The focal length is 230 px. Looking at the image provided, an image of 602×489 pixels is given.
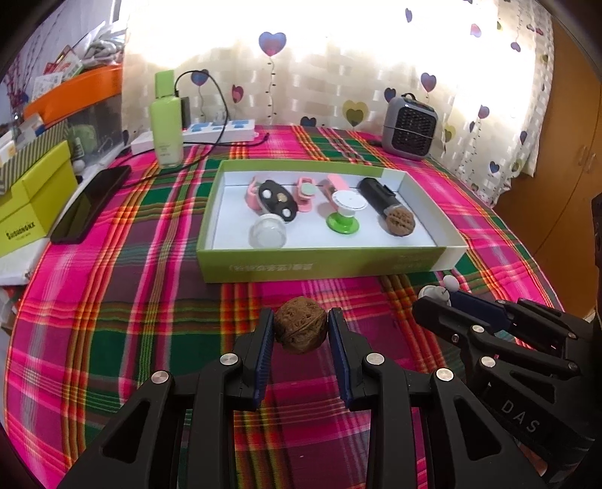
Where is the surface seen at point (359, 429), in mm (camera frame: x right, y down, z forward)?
(35, 104, 107)

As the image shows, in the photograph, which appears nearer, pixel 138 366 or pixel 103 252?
pixel 138 366

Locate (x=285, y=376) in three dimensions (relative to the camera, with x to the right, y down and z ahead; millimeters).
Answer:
(-9, 74, 129)

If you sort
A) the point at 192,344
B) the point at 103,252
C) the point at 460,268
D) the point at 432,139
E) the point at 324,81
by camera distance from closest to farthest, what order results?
the point at 192,344 → the point at 103,252 → the point at 460,268 → the point at 432,139 → the point at 324,81

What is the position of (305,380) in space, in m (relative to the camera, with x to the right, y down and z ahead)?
(0.003, 0.077, 0.128)

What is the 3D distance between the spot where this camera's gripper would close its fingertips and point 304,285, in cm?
4.9

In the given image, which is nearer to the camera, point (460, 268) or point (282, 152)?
point (460, 268)

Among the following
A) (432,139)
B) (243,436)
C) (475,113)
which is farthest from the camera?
(475,113)

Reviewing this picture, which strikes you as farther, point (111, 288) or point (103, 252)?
point (103, 252)

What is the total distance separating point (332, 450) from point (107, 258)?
24.4 cm

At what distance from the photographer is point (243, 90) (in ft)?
1.398

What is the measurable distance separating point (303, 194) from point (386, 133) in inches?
12.40

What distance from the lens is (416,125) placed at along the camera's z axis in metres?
0.377

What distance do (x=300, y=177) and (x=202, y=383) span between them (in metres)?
0.245

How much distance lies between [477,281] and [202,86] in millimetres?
650

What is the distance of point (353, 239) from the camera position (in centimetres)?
22.1

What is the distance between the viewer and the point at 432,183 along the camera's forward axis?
0.364m

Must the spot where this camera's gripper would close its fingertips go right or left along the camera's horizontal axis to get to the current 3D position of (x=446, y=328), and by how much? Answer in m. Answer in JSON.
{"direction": "right", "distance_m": 0.078}

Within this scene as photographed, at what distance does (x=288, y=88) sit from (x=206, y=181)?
35.6 cm

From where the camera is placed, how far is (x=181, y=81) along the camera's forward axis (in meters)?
0.379

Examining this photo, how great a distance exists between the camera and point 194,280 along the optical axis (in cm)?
16.8

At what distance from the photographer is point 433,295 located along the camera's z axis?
12.9 centimetres

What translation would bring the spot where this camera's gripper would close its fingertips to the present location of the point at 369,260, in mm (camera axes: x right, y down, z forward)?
(53, -31, 42)

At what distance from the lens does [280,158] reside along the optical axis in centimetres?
33.9

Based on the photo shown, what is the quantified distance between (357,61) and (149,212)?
1.873 feet

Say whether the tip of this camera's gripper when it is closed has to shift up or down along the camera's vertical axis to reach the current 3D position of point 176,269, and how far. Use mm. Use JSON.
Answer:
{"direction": "up", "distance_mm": 24}

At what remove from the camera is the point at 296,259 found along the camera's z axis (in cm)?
15.9
